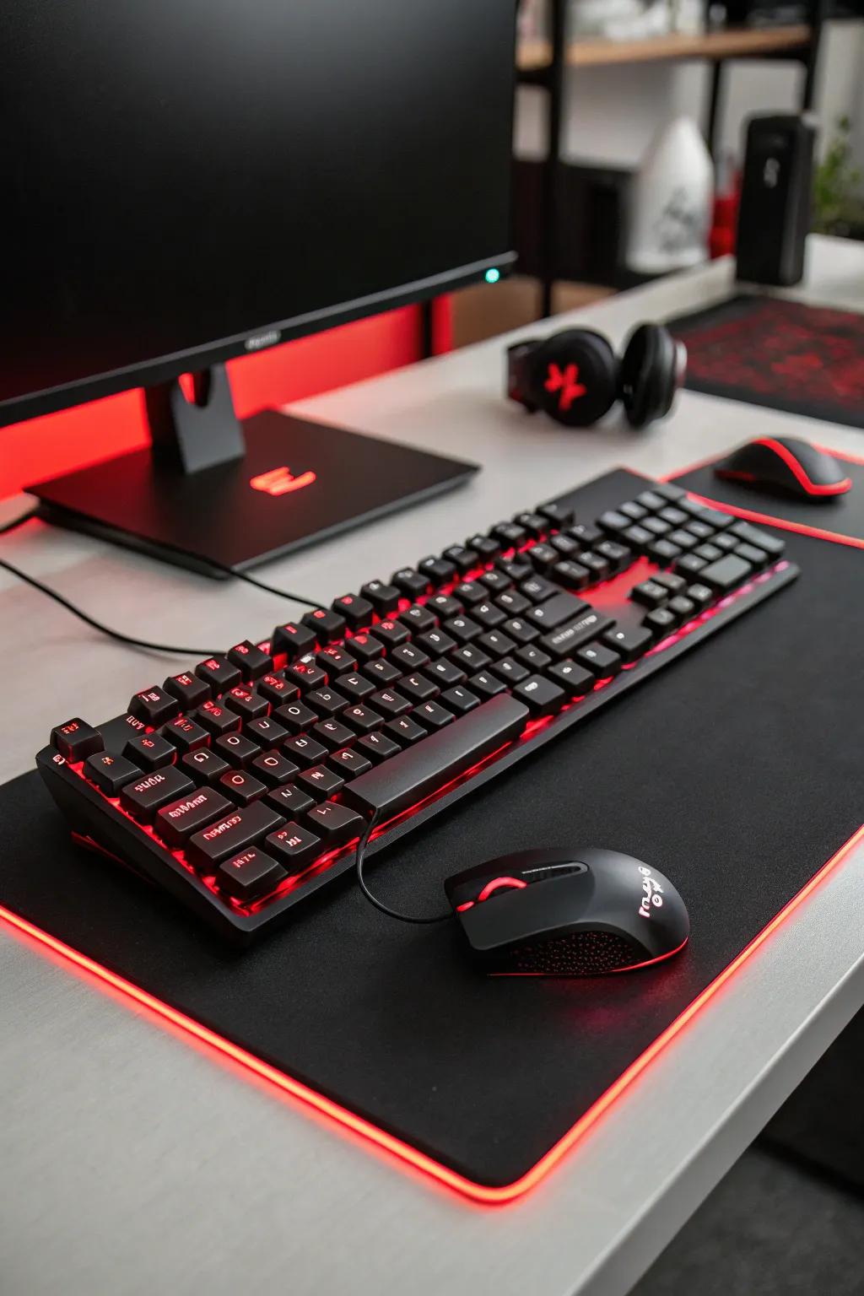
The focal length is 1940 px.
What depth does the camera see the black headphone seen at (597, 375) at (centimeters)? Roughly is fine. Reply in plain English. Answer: It's roughly 151 cm from the lens.
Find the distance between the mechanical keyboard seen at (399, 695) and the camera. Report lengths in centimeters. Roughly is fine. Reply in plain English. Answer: It's about 109 cm away.
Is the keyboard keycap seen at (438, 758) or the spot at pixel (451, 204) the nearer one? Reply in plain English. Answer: The keyboard keycap seen at (438, 758).
